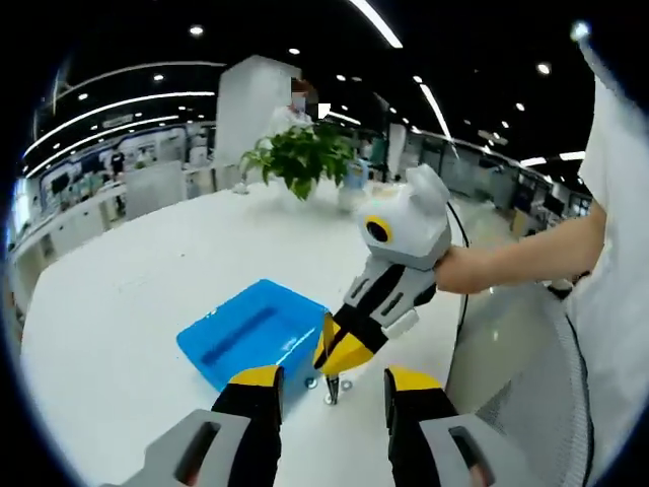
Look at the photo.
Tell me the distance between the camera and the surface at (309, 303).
Around 28 cm.
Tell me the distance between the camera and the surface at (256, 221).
Around 65 cm.
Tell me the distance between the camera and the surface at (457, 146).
Around 396 cm.
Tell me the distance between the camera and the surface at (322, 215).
Around 75 cm.
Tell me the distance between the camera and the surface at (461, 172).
Around 420 cm.
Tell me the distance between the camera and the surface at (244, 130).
Around 235 cm.
